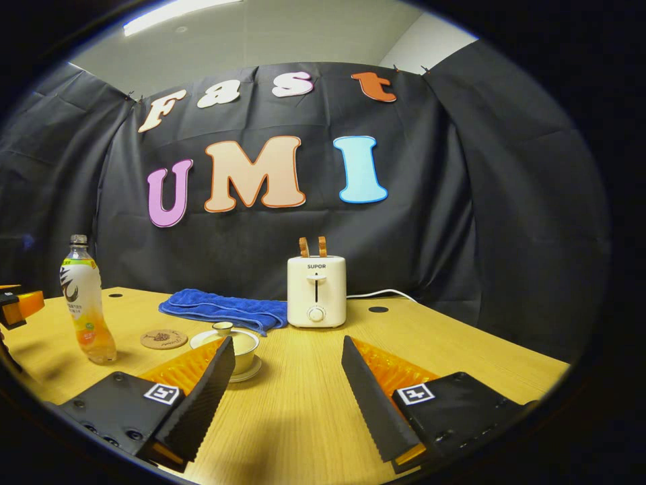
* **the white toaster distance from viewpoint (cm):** 45.3
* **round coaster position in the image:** (164, 338)
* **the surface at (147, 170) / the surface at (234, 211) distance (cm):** 62.0
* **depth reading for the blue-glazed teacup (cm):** no blue-glazed teacup visible
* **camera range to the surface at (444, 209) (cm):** 73.0
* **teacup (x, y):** (242, 342)
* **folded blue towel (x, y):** (227, 310)
